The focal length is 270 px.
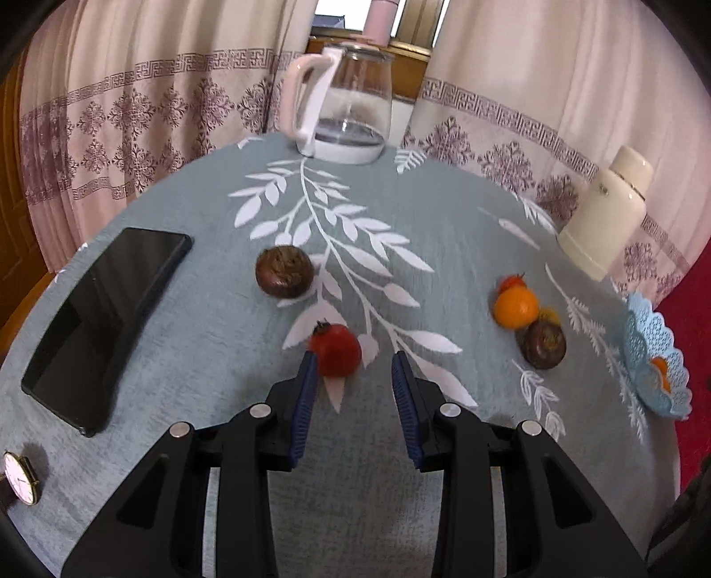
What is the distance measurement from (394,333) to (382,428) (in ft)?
0.219

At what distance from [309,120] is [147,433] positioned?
1.300 feet

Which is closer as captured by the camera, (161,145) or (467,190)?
(467,190)

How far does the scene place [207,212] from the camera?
0.718 feet

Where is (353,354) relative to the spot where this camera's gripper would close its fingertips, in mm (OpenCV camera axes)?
(0, -1, 11)

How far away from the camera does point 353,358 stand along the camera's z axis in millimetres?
142

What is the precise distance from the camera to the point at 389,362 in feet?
0.531

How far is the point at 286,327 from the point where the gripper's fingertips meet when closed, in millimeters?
53

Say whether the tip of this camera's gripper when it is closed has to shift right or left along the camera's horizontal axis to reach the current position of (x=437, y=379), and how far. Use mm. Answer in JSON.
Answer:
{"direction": "right", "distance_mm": 53}

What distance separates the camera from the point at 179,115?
45.7cm

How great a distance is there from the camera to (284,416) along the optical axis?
72 mm

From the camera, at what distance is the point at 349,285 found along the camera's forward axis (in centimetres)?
20.0

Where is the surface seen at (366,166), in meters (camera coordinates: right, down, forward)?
(0.020, -0.188, 0.382)

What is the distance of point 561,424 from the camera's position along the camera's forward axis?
0.145m

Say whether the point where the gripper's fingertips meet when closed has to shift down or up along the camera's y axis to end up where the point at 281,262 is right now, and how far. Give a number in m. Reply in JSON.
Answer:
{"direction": "up", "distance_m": 0.053}

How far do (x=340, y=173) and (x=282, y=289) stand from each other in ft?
0.762

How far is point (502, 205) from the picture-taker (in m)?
0.408

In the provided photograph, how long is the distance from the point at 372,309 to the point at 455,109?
0.513 m

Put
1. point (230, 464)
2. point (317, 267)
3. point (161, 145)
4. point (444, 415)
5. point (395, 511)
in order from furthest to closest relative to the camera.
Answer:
point (161, 145), point (317, 267), point (395, 511), point (444, 415), point (230, 464)

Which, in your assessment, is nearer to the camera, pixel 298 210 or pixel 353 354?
pixel 353 354

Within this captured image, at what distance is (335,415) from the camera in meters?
0.131

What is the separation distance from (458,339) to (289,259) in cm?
13.1

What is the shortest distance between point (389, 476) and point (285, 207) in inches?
9.32

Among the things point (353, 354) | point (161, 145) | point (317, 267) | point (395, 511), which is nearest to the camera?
point (395, 511)

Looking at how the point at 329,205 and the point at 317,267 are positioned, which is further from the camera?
the point at 329,205

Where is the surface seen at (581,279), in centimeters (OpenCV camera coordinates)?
(35.5, -1.8, 31.6)

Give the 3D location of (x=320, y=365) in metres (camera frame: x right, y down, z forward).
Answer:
(-0.017, 0.038, 0.137)
